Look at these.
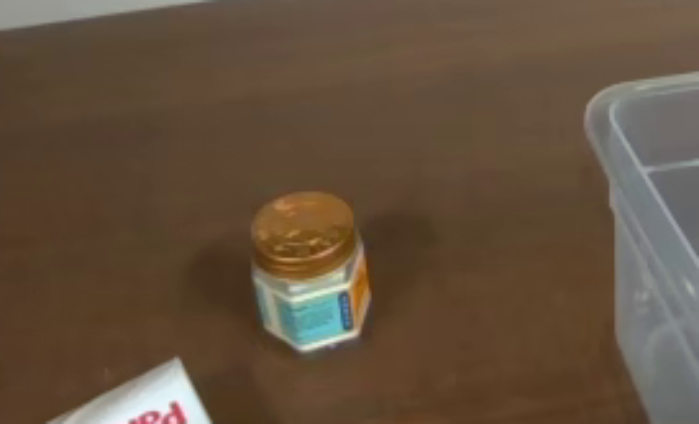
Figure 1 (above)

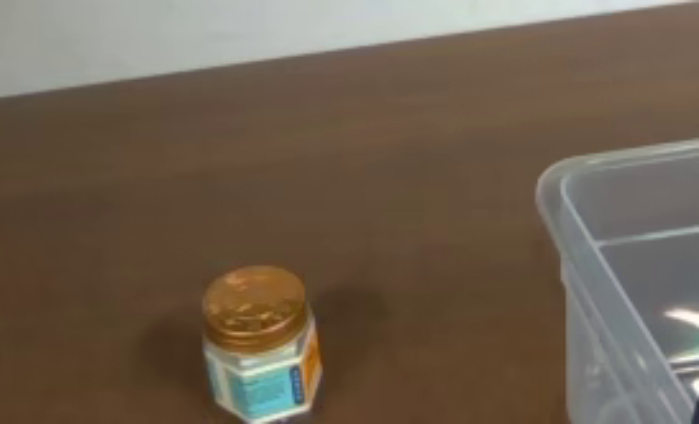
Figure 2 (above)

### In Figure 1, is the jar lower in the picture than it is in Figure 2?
No

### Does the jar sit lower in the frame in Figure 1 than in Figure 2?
No

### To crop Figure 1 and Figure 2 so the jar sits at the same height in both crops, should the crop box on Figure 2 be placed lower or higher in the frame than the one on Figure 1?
Lower

